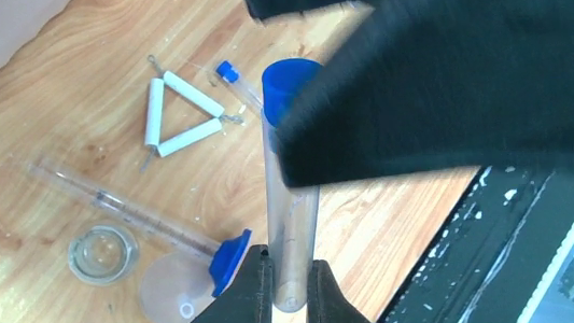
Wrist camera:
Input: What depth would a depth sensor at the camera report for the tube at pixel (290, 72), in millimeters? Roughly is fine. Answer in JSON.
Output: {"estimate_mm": 87}
